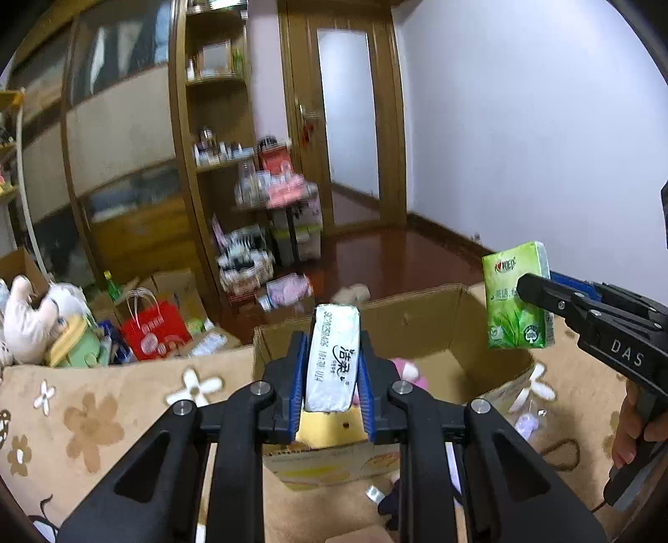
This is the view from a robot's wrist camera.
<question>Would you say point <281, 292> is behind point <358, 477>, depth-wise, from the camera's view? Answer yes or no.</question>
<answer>Yes.</answer>
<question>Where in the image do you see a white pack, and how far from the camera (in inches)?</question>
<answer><332, 355>, 3.7 inches</answer>
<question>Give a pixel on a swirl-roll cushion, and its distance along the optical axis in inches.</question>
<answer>No swirl-roll cushion in this image.</answer>
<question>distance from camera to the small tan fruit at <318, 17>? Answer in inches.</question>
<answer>Not visible.</answer>
